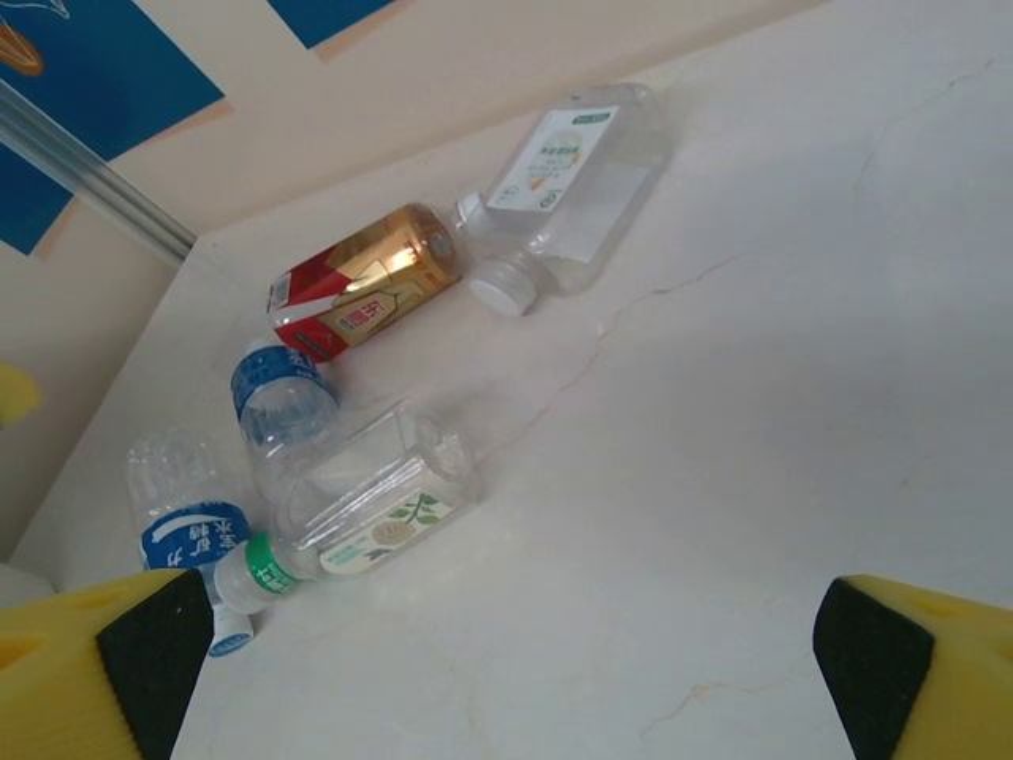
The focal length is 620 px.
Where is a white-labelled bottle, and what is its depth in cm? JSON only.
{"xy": [575, 186], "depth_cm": 37.4}
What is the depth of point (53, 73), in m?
0.644
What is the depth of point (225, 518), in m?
0.406
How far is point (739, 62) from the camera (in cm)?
43.1
